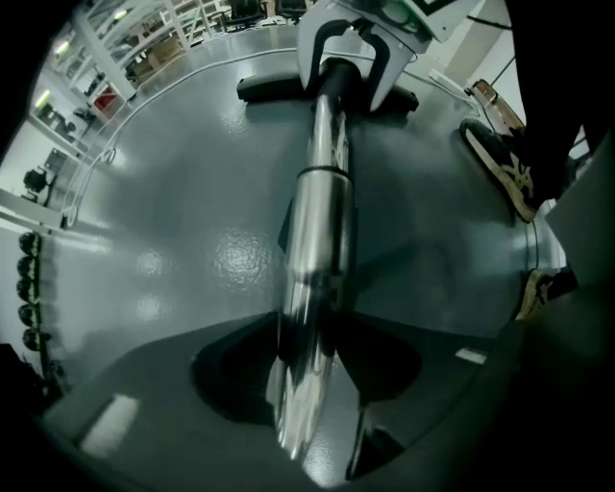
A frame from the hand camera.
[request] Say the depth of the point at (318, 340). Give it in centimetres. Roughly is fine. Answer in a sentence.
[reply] The z-distance from the camera to the point at (318, 340) is 8 cm.
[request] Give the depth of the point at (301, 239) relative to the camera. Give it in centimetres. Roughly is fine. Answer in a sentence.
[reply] The estimated depth of the point at (301, 239) from the camera is 9 cm.
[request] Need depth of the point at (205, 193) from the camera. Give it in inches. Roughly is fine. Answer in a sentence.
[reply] From the viewpoint of this photo, the point at (205, 193) is 5 in away.
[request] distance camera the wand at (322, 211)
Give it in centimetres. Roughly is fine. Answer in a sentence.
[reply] The range from the camera to the wand at (322, 211) is 9 cm.
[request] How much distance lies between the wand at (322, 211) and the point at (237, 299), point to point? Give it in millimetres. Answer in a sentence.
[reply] The actual distance between the wand at (322, 211) and the point at (237, 299) is close to 97 mm.
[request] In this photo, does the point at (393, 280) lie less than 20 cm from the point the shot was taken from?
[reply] yes
